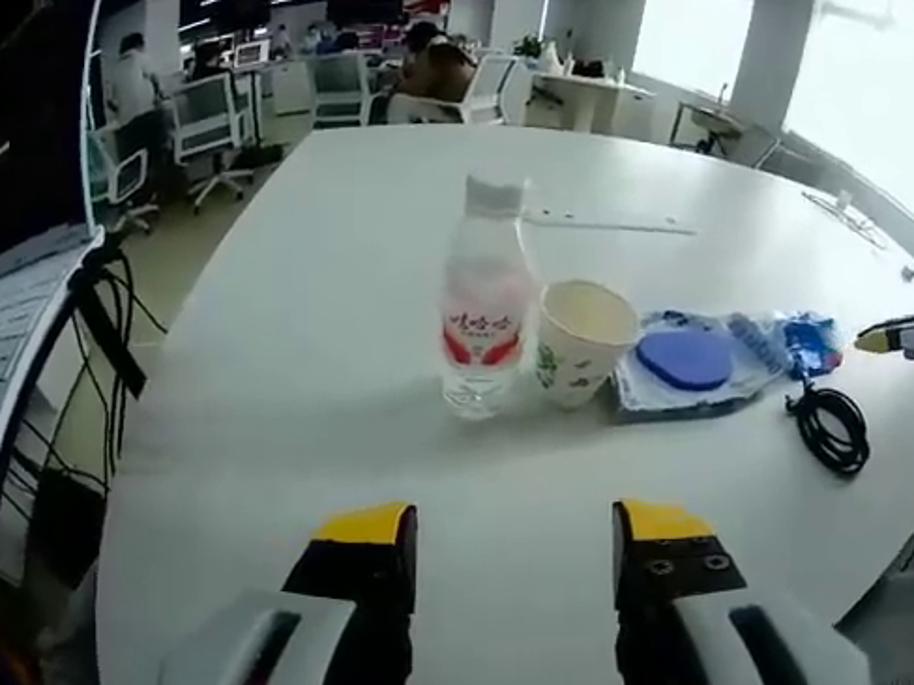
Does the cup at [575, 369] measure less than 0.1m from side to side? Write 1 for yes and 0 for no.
1
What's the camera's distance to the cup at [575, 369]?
Its depth is about 26.9cm.
